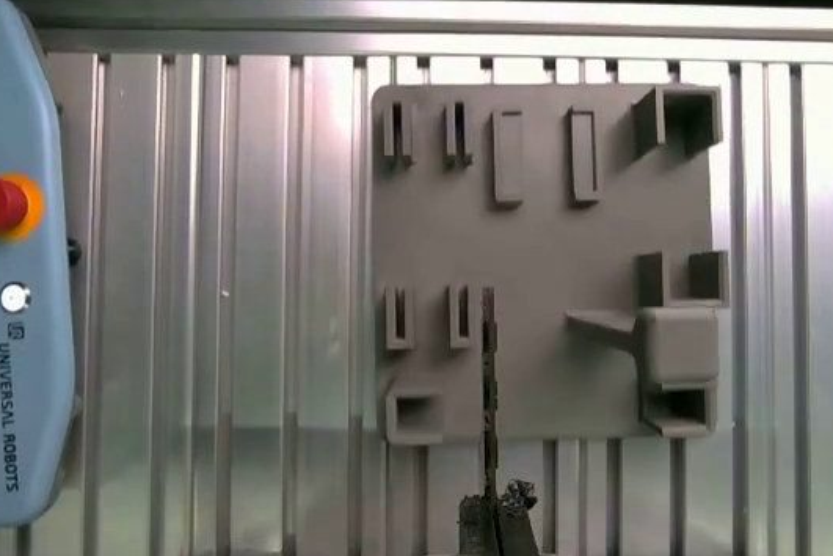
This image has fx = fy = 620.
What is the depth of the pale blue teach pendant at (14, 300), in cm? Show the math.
True size ≈ 28.6 cm
Endpoints: (14, 5), (14, 526)
Size in pixels = 526 - 5 = 521 px
Depth = focal length × true size / size in pixels = 620 × 28.6 / 521 = 34.0 cm
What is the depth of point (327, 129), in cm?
38.2
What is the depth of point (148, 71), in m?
0.38
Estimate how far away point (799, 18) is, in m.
0.39
